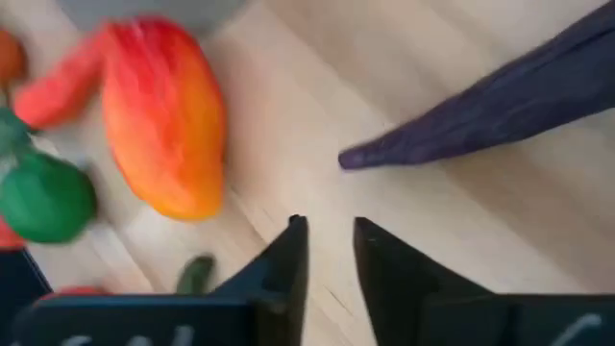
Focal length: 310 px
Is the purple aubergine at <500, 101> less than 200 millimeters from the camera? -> Yes.
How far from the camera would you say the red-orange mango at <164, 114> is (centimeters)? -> Close to 16.5 centimeters.
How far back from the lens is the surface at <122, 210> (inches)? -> I'd say 11.3 inches.
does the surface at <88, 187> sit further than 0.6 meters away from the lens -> No.
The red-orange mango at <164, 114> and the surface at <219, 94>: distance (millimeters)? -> Just about 39 millimeters.
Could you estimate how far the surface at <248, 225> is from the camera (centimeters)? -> Its depth is about 21.3 centimeters.
